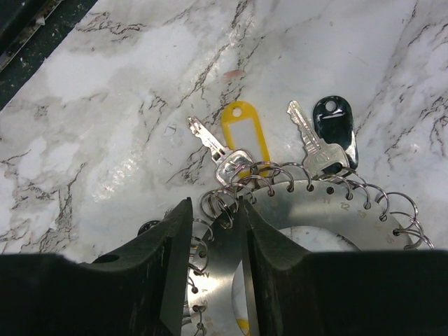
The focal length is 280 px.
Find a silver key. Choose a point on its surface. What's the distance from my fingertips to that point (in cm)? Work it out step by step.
Where the fingertips would meet: pixel (214, 205), depth ≈ 14.9 cm
Silver key: pixel (229, 160), depth ≈ 16.6 cm
Ahead = object depth − fingertip depth = 16.6 − 14.9 = 1.7 cm
Right of the fingertips ≈ 0.8 cm
Down from the fingertips ≈ -2.5 cm
Distance = √(ahead² + right² + down²) = √(1.7² + 0.8² + (-2.5)²) = 3.1 cm
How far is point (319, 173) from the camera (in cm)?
16.3
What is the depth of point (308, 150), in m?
0.16
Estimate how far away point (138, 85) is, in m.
0.17
